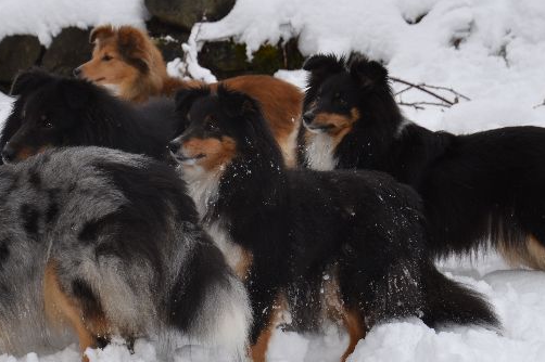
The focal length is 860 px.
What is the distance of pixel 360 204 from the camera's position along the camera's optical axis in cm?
480

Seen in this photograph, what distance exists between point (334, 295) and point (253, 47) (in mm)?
7429

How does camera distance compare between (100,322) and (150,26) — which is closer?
(100,322)

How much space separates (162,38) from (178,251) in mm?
8064

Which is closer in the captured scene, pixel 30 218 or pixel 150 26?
pixel 30 218

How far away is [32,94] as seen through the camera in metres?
5.77

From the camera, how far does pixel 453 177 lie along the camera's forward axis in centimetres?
608

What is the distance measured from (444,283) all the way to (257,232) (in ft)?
3.74

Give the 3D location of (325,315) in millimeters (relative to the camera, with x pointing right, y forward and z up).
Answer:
(293, 4817, -756)

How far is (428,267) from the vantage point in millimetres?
4954

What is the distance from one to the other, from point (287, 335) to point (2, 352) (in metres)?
1.54

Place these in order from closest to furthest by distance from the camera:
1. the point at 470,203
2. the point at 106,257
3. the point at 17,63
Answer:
the point at 106,257 < the point at 470,203 < the point at 17,63

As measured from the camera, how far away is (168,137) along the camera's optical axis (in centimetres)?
597

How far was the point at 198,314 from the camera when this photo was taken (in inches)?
167

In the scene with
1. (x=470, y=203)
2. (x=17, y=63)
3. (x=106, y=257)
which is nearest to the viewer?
(x=106, y=257)

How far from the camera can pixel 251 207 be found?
4.64m

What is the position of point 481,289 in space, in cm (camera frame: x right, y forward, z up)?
(127, 532, -67)

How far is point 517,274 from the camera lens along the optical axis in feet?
19.8

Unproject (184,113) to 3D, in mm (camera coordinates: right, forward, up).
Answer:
(-526, 5112, 402)

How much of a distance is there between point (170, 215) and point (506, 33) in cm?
836

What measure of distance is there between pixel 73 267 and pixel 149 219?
45cm

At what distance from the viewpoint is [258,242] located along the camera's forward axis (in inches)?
182

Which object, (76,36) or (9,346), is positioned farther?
(76,36)
